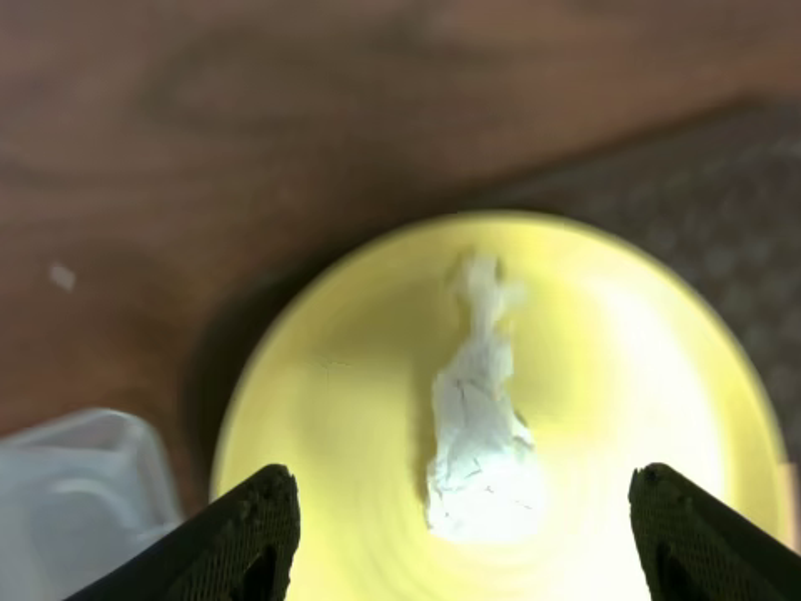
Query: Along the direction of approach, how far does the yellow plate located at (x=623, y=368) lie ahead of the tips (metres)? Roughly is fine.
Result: 0.10 metres ahead.
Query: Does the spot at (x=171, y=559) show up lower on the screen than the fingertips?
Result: Yes.
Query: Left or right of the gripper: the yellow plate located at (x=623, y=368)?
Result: Right.
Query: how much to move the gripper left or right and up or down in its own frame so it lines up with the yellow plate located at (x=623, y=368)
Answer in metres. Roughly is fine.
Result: It's 0.06 metres right and 0.04 metres down.
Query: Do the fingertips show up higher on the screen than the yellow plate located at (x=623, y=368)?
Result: No.
